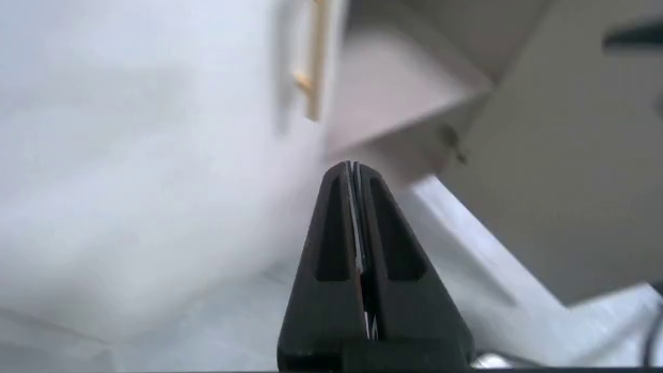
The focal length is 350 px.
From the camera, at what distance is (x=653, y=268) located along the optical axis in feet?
1.980

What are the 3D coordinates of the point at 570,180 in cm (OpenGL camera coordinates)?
(43.4, 1.1, -63.5)

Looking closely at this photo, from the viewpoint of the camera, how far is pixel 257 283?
32.07 inches

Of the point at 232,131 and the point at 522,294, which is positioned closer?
the point at 232,131

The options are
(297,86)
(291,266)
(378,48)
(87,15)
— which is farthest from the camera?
(291,266)

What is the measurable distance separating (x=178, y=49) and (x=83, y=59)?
0.056m

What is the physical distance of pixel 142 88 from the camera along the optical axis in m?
0.244

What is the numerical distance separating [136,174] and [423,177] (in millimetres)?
709

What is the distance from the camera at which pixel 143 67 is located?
232 mm

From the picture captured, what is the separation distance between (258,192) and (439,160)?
0.547 meters

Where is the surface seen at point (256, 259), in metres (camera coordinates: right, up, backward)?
(-0.140, -0.136, -0.650)

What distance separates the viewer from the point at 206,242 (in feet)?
1.588

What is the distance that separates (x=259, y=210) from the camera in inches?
19.48

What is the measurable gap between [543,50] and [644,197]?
284 millimetres

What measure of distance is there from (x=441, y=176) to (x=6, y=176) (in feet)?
2.688

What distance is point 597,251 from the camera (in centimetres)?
66.5

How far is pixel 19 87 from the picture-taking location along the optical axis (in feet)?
0.657

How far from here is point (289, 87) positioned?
1.081 feet

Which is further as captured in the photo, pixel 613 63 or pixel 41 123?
pixel 613 63

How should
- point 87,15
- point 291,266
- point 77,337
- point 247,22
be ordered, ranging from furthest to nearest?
point 291,266 → point 77,337 → point 247,22 → point 87,15

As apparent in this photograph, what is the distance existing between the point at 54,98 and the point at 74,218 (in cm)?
13.7

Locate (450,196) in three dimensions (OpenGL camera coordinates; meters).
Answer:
(0.348, -0.029, -1.030)

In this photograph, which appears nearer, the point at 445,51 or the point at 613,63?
the point at 613,63
